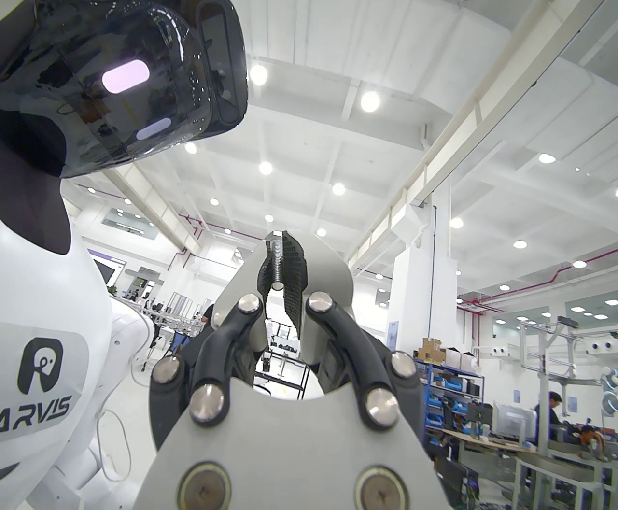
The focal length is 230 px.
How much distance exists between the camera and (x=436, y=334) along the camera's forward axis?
4.172 meters

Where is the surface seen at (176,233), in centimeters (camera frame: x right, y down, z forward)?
(-375.5, -37.1, 718.8)

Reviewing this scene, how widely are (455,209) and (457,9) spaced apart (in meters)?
3.572

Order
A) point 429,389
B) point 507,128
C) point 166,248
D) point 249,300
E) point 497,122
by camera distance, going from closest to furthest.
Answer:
point 249,300 → point 497,122 → point 507,128 → point 429,389 → point 166,248

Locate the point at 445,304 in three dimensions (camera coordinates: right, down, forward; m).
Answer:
(2.824, 1.113, 4.328)

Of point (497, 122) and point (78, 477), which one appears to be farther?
point (497, 122)

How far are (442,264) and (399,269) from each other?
83.2 centimetres

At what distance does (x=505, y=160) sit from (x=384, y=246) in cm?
305.2

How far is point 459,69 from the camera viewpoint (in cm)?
299.8

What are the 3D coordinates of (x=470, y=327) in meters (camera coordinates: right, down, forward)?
(5.778, 2.725, 7.465)

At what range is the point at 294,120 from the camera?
13.345 ft

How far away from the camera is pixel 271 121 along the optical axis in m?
4.258

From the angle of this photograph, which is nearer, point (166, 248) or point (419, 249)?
point (419, 249)

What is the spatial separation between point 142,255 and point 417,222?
7.315m

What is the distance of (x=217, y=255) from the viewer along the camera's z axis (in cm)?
758.6

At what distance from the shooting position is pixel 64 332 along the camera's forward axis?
0.483 feet

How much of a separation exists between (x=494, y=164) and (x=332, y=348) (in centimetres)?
521.9

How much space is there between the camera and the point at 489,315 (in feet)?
24.194

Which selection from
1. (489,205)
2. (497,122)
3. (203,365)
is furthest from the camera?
(489,205)

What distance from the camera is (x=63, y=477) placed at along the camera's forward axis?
315 mm

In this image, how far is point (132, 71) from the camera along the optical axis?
0.183 meters

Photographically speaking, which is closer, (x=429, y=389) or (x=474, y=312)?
(x=429, y=389)

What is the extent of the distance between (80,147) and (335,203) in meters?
5.805
